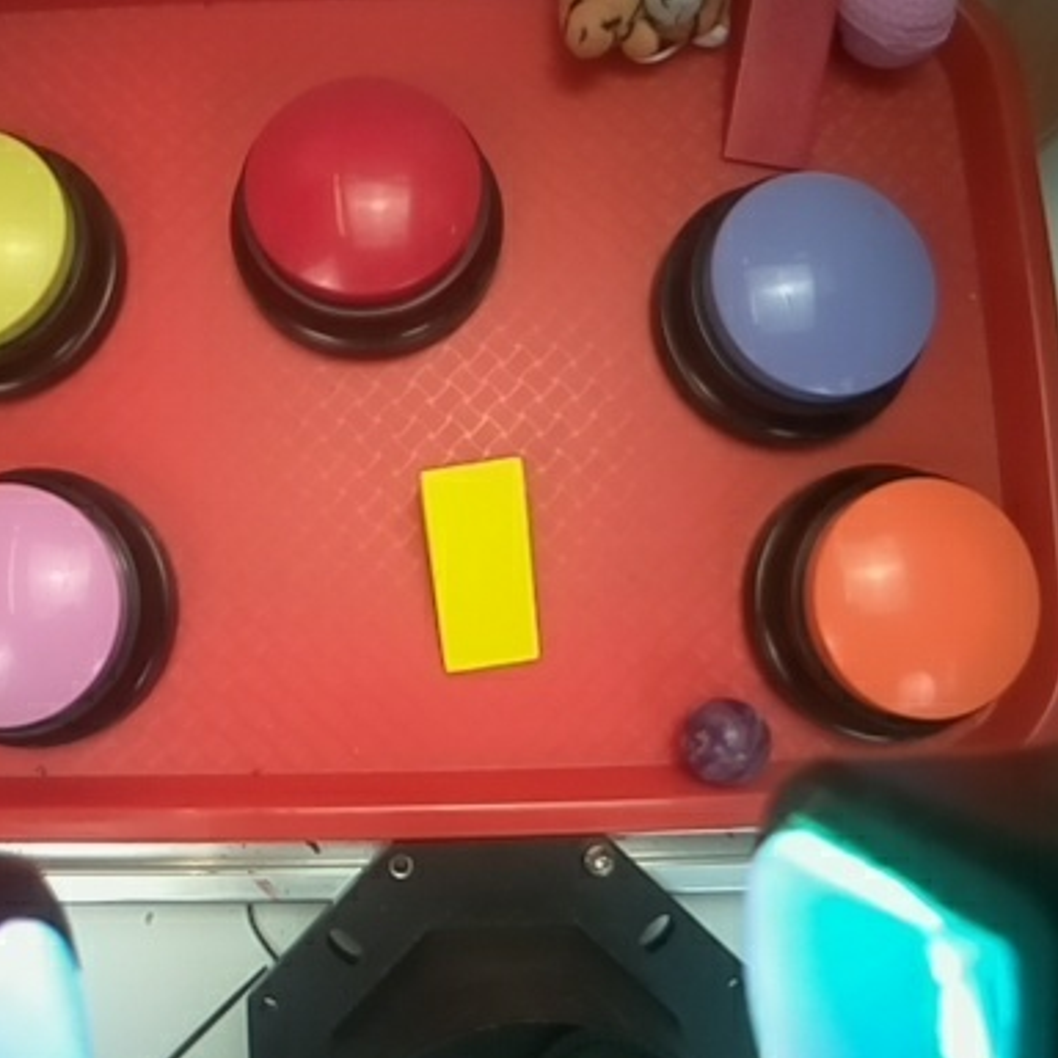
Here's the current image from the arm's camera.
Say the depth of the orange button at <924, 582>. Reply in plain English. The range from the camera to the orange button at <924, 582> is 25.6 centimeters.
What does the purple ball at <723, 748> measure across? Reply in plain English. The purple ball at <723, 748> is approximately 2.5 centimeters in width.
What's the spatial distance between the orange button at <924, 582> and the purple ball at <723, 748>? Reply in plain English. A straight line from the orange button at <924, 582> to the purple ball at <723, 748> would be 7.5 centimeters long.
